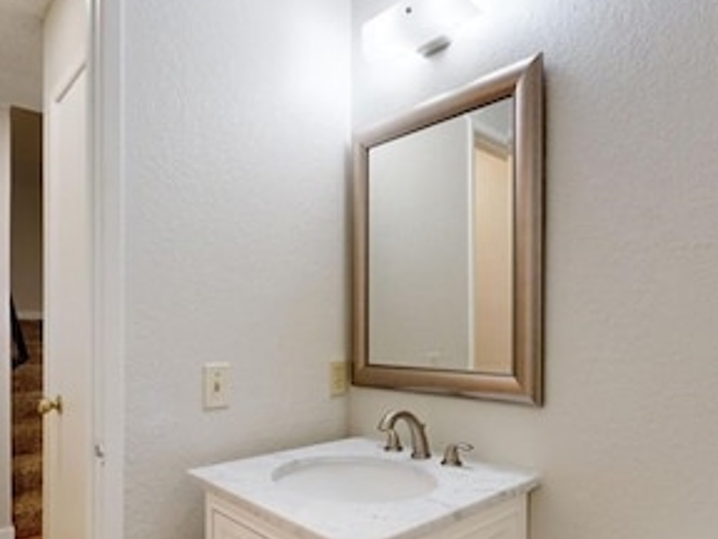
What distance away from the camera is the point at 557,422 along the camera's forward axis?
116cm

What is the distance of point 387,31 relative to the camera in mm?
1535

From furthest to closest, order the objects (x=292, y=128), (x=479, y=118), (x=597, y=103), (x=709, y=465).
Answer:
(x=292, y=128) > (x=479, y=118) > (x=597, y=103) > (x=709, y=465)

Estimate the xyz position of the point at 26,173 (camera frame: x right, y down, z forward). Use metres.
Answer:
(-2.77, -0.76, 5.01)

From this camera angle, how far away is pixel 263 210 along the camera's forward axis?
1555 millimetres

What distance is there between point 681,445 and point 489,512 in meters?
0.40

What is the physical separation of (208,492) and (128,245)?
0.59 meters

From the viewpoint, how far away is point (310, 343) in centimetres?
162

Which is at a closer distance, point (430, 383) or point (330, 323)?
point (430, 383)

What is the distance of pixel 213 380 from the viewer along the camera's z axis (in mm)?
1414

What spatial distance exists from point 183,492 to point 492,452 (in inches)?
30.1

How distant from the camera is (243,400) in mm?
1466

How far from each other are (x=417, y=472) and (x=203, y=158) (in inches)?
36.9

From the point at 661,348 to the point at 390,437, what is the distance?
2.33ft

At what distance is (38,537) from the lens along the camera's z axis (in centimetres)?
294

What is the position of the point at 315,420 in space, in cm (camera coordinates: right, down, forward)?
(-12, 45, 161)

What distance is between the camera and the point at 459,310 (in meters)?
1.41

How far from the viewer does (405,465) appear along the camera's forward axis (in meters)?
1.32

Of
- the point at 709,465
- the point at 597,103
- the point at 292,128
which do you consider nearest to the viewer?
the point at 709,465

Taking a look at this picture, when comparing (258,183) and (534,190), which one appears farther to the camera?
(258,183)

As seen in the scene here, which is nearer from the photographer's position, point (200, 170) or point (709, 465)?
point (709, 465)

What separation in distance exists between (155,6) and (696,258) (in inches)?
51.8

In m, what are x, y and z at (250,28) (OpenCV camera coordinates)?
(-0.28, -0.62, 1.58)
